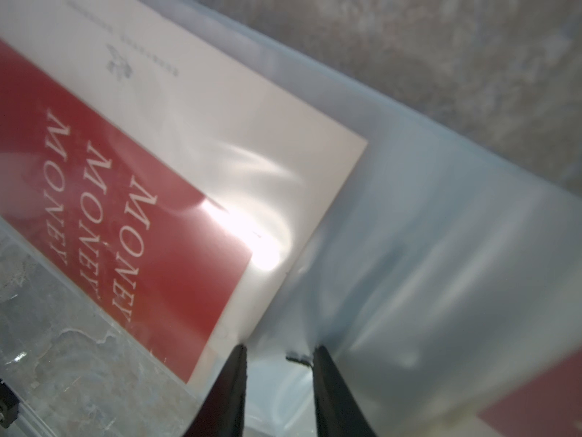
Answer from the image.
Quick one: fingertip distance to the red card at x=121, y=223? Roughly is fine.
9 cm
